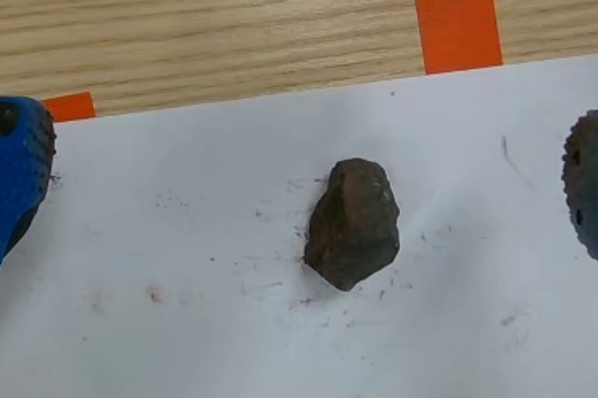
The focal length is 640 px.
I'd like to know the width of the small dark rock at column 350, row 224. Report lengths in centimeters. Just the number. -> 2
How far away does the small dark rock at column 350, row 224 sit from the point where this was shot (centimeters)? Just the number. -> 14
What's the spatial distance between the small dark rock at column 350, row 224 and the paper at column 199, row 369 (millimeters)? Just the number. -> 54
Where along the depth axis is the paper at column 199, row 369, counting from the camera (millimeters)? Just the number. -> 153
